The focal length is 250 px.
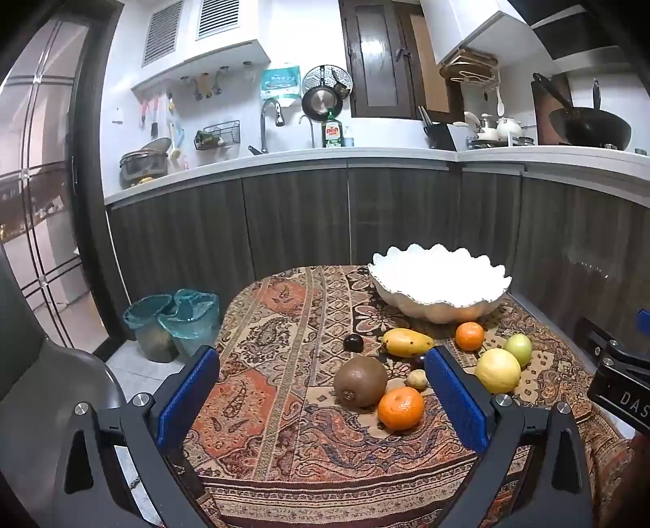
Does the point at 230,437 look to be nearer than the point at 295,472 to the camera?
No

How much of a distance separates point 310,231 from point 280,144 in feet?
2.31

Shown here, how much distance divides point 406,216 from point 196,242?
86.6cm

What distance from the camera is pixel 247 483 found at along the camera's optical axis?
0.16 meters

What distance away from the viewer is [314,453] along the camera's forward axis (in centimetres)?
19.6

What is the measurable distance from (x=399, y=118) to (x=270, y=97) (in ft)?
2.48

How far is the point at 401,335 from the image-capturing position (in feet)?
1.04

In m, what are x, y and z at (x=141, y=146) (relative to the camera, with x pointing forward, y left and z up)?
(1.064, 1.096, 0.783)

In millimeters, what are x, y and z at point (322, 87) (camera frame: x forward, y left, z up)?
(1128, -2, 1074)

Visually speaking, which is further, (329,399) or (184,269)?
(184,269)

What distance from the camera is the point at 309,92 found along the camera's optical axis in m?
1.15

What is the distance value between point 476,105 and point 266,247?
4.959 ft

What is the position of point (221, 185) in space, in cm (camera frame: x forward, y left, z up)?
(87.5, 39.5, 35.5)

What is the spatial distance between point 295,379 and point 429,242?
819 mm

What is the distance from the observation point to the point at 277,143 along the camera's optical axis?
127.7 centimetres

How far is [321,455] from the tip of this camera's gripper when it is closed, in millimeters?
148

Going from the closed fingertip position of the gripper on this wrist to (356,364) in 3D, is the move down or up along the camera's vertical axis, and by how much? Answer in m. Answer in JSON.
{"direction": "down", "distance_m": 0.060}

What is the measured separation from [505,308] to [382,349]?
27.8 centimetres

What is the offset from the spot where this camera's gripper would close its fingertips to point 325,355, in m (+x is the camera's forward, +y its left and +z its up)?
(0.206, -0.004, -0.076)

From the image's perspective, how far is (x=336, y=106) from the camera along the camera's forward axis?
1171 millimetres

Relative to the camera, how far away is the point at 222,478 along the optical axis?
0.16 meters

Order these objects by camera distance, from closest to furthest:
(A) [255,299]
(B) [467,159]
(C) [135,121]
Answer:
(A) [255,299], (B) [467,159], (C) [135,121]

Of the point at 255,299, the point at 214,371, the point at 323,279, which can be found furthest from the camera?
the point at 323,279

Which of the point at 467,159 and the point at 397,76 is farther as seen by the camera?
the point at 397,76

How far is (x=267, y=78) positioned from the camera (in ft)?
3.58

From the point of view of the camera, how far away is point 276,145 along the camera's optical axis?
4.201 feet

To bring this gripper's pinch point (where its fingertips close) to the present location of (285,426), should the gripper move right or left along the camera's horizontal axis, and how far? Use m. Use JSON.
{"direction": "left", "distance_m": 0.039}
